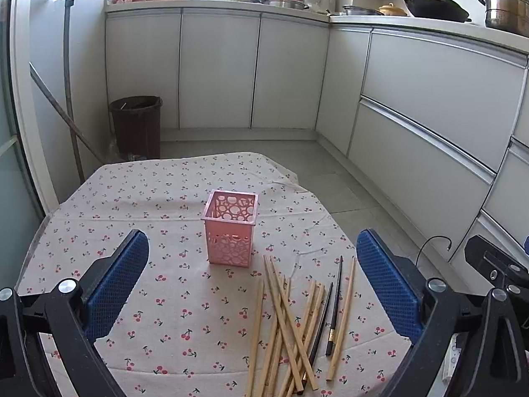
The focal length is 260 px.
> Camera-to-dark waste bin at pixel (136,115) range? (Unit: centimetres)
about 100.7 cm
> Sanity check: how long is the pink perforated holder at pixel (229,222) really? (Unit: centimetres)
about 12.0 cm
> How far is the cloth at pixel (176,349) from where the picture was taken? (Unit: centimetres)
about 25.5 cm
> How wide must the gripper open to fit around the pink perforated holder at pixel (229,222)? (Unit: centimetres)
about 6.9 cm
